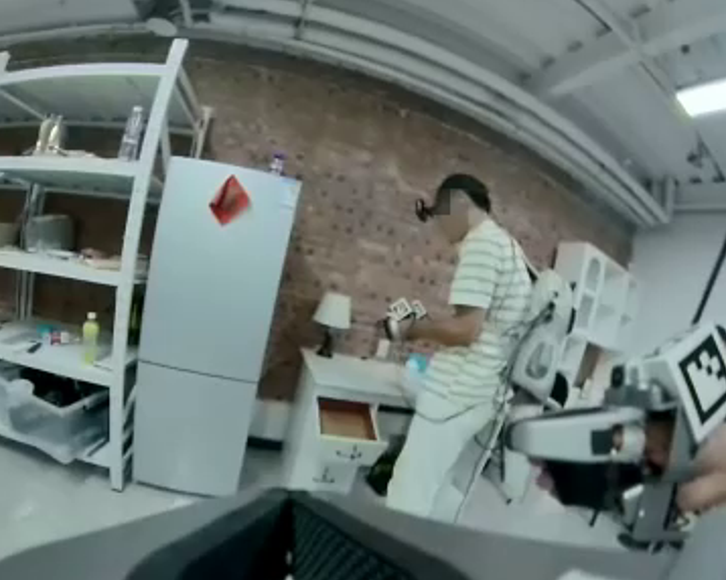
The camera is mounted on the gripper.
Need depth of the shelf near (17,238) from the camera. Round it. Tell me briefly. Somewhere near 113 cm.
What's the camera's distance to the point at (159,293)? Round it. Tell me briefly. It's roughly 103 cm from the lens.
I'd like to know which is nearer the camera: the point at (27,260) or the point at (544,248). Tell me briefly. the point at (27,260)
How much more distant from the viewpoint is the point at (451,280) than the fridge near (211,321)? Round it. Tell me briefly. 113 cm.
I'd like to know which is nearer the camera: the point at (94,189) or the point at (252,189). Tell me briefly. Going with the point at (252,189).
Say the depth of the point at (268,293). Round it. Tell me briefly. Depth: 118 cm.
